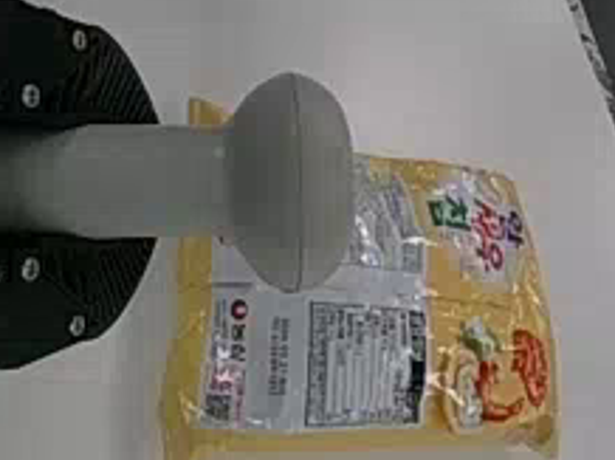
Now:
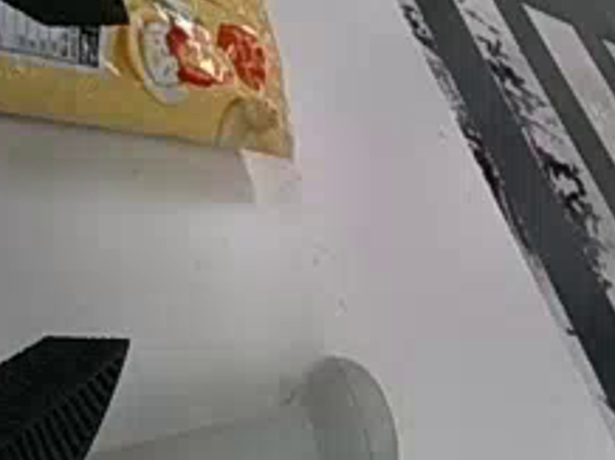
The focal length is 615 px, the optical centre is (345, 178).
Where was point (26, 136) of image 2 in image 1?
[341, 455]
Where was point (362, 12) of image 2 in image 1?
[602, 206]
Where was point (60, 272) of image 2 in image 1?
out of view
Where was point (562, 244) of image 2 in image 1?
out of view
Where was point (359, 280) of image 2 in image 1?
out of view
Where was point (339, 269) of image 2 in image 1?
out of view
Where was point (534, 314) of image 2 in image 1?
out of view
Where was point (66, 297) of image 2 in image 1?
out of view
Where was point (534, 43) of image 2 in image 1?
out of view
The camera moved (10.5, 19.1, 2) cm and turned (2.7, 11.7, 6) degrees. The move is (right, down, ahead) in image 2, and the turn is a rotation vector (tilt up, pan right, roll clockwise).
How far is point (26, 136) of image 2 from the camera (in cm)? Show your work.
In image 1: (341, 455)
Lens distortion: small
With the camera's turn undone = (341, 455) rotated by (-2.7, -11.7, -6) degrees = (244, 502)
Disparity in y = 502 - 136 = 366 px
Pixels from centre = 502 - 178 = 324 px
Depth = (focal length × move down - pixels from centre × move ahead) / disparity = (615 × 19.1 - 324 × 2) / 366 = (11746.5 - 648) / 366 = 11098.5 / 366 = 30.3 cm
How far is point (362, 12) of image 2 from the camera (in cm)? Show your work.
In image 1: (602, 206)
Lens distortion: small
With the camera's turn undone = (602, 206) rotated by (-2.7, -11.7, -6) degrees = (468, 213)
Disparity in y = 213 - 12 = 201 px
Pixels from centre = 213 - 178 = 35 px
Depth = (focal length × move down - pixels from centre × move ahead) / disparity = (615 × 19.1 - 35 × 2) / 201 = (11746.5 - 70) / 201 = 11676.5 / 201 = 58.1 cm
